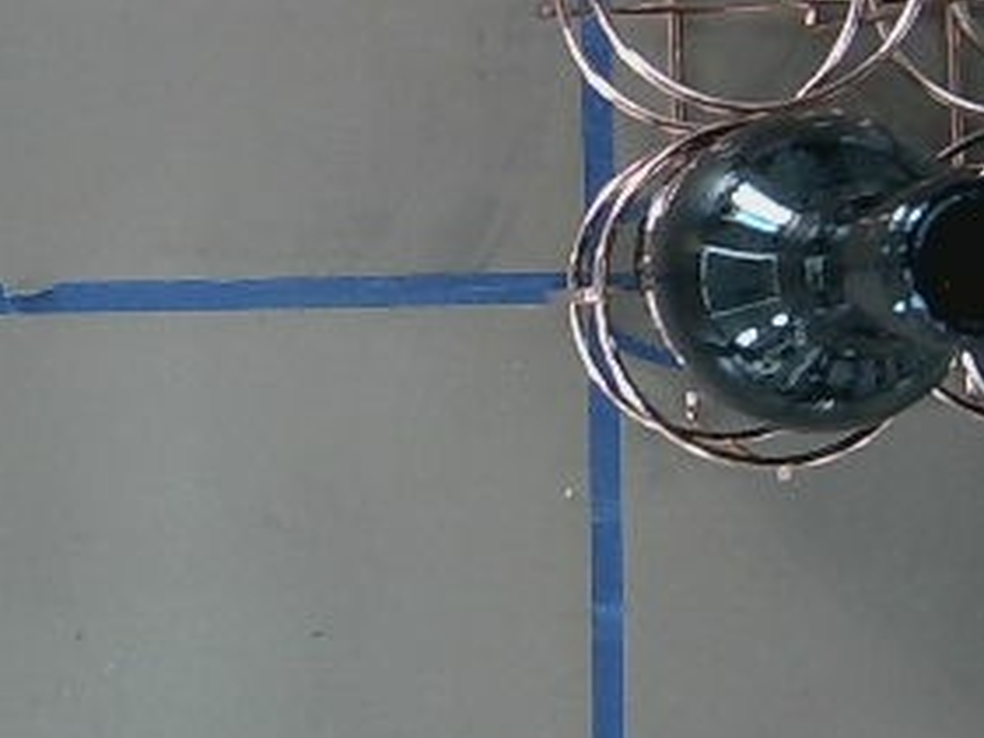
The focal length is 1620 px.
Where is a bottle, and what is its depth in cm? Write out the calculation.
Pixel: (828, 267)
Opposite edges: (769, 425), (902, 143)
Apparent span = sqrt((902 - 769)^2 + (425 - 143)^2) = 312 px
True span ≈ 6.6 cm
Distance = focal length * true span / apparent span = 1620 * 6.6 / 312 = 34.3 cm
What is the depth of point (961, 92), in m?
0.506
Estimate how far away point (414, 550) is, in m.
0.511
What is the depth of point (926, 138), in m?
0.507
